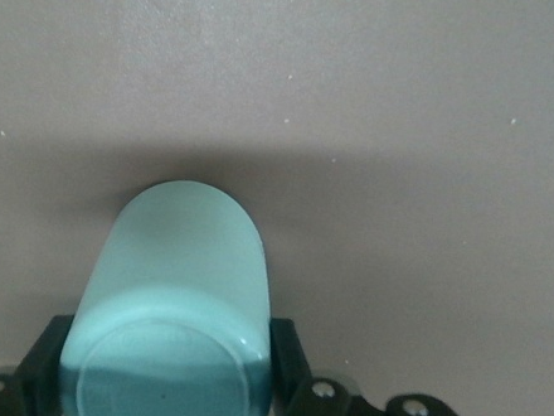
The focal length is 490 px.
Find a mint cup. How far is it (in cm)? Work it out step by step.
Position in the image: (168, 385)
Edges: (73, 323), (268, 323)
Size in the image = 268 − 73 = 195 px
Actual size ≈ 5.1 cm
Depth = focal length × actual size / size in the image = 490 × 5.1 / 195 = 12.8 cm
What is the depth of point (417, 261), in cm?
19.8
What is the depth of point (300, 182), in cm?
19.5
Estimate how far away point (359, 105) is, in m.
0.191
